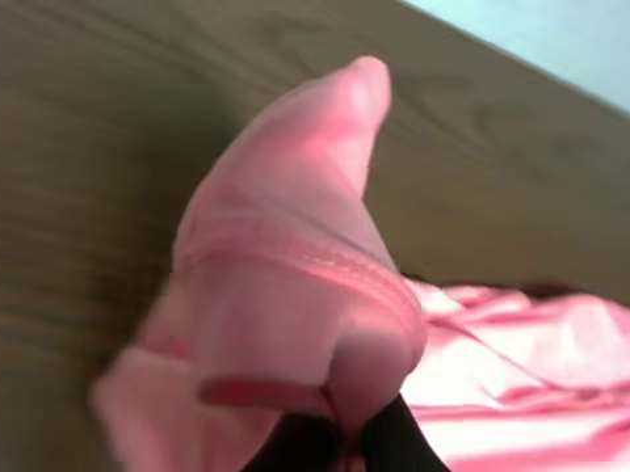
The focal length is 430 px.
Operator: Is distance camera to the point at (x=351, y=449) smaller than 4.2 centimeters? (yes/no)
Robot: No
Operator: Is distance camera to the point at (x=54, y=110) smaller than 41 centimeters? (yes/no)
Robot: Yes
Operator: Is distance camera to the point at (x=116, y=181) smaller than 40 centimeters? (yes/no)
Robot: Yes
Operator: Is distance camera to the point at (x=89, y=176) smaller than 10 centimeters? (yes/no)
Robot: No
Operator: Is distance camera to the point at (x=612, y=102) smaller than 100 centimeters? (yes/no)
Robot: Yes
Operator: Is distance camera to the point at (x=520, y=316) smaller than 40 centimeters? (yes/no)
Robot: Yes
